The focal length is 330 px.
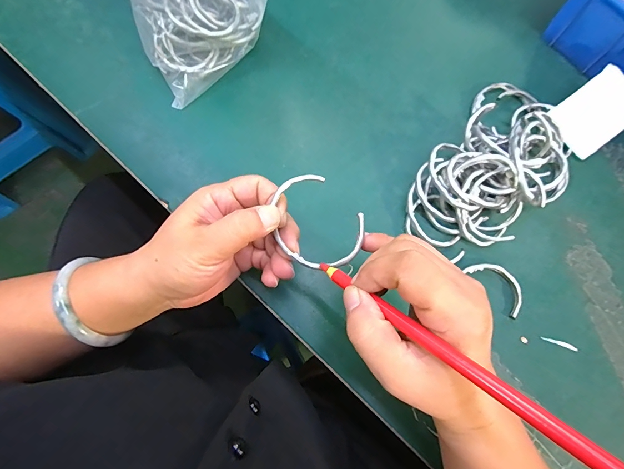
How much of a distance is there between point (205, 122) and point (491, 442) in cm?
34.1

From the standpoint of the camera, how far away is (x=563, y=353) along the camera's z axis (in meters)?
0.279

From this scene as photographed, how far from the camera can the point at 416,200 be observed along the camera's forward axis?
308 mm

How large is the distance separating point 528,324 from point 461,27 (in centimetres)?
32.8

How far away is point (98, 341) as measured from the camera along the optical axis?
229 mm

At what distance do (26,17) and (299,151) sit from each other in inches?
13.06

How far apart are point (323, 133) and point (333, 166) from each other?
0.124 feet

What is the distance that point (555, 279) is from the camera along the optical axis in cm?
29.8

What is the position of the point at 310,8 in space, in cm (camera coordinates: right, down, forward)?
(-0.2, -25.8, 37.8)

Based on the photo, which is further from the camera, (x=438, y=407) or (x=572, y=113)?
(x=572, y=113)

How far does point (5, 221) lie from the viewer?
40.98 inches

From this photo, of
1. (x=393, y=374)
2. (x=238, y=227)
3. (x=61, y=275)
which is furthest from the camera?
(x=61, y=275)

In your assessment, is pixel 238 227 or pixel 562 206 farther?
pixel 562 206

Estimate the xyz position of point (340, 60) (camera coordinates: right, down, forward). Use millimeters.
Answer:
(31, -188, 359)

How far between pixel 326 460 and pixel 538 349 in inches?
7.81

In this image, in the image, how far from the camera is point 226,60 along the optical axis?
0.343 metres

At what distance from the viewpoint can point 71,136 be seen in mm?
988

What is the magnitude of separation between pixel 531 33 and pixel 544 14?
0.033 metres

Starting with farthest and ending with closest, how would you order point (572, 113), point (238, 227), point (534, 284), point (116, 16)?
1. point (116, 16)
2. point (572, 113)
3. point (534, 284)
4. point (238, 227)

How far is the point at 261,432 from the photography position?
0.216m

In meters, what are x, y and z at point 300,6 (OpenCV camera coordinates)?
(-0.014, -0.260, 0.377)

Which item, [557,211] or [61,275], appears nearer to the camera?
[61,275]

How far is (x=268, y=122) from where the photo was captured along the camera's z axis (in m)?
0.333
